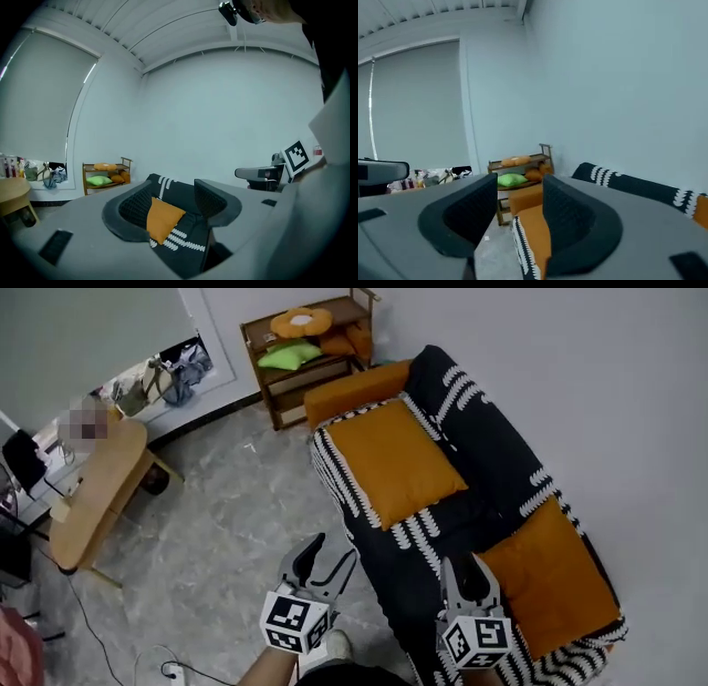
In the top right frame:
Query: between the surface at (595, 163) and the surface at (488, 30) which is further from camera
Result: the surface at (488, 30)
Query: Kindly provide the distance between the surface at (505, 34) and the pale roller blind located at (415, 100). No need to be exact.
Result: 1.6 meters
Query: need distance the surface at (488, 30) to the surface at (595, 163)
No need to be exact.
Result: 2.1 meters
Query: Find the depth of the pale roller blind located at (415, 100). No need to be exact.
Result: 1.4 meters
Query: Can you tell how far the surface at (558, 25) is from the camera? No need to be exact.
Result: 1.0 meters
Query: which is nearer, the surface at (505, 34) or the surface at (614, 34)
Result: the surface at (614, 34)
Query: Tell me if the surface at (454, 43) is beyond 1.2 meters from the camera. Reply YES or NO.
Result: YES
